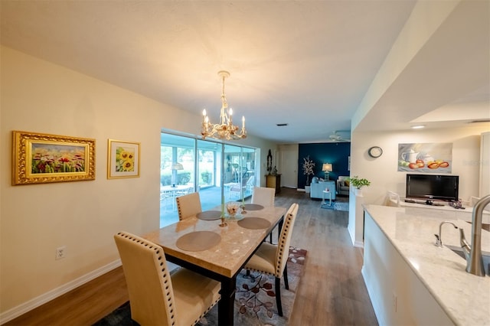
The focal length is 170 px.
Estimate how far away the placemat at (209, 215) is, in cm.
219.3
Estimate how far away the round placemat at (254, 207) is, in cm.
253.9
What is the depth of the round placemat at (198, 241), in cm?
148.4
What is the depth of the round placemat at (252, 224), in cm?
191.0
